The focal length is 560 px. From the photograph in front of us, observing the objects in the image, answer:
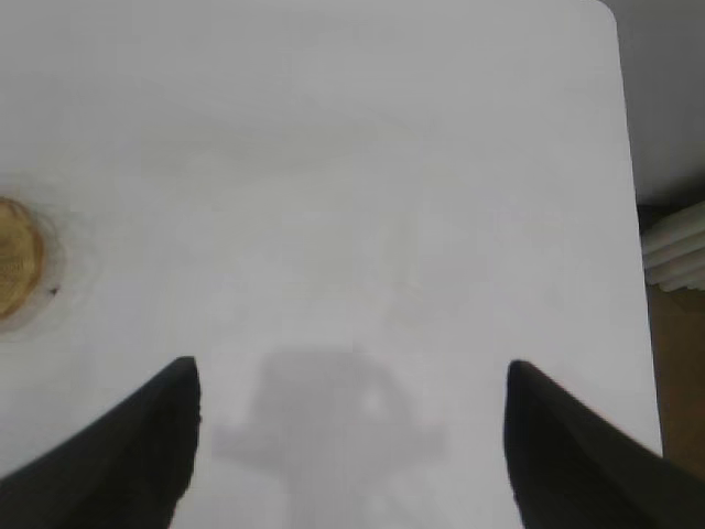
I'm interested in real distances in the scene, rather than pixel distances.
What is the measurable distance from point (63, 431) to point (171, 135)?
249mm

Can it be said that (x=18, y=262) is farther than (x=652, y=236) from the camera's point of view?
No

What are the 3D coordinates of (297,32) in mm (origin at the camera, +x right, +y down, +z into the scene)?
(-54, -204, 527)

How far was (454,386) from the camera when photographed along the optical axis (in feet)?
1.502

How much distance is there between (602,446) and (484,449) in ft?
1.266

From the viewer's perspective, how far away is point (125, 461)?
8.2 cm

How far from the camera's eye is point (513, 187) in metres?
0.508

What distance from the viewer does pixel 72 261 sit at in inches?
17.87

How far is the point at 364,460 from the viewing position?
0.437 metres

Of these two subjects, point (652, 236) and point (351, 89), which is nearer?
point (351, 89)

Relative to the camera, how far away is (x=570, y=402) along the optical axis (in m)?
0.103

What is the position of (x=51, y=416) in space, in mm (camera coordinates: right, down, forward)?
(-227, 121, 424)

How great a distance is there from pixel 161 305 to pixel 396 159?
23.5 cm

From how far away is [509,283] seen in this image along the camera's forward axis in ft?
1.591

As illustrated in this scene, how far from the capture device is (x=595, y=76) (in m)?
0.547

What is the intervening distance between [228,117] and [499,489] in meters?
0.380

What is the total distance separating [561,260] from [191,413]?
1.438 feet

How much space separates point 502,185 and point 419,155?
3.14 inches

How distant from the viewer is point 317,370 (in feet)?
1.479

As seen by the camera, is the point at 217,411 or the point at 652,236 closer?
the point at 217,411

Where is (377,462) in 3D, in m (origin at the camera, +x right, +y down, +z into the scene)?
(0.016, 0.162, 0.437)
